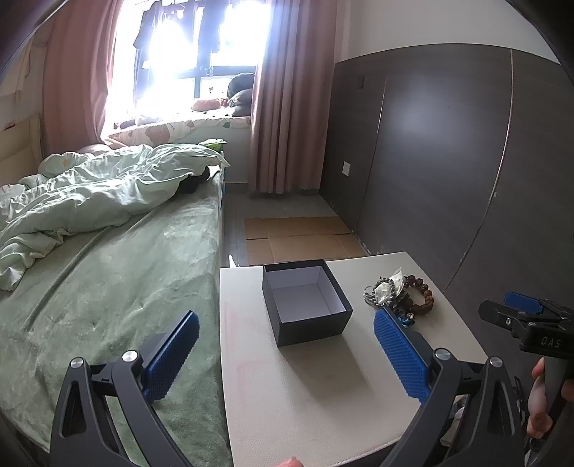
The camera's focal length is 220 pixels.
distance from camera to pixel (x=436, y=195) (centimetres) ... 73.5
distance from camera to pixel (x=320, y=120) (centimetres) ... 152.1
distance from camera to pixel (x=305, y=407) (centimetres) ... 22.1
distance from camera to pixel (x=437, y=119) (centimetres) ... 63.2
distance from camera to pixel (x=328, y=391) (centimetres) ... 24.0
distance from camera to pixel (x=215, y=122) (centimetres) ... 144.9
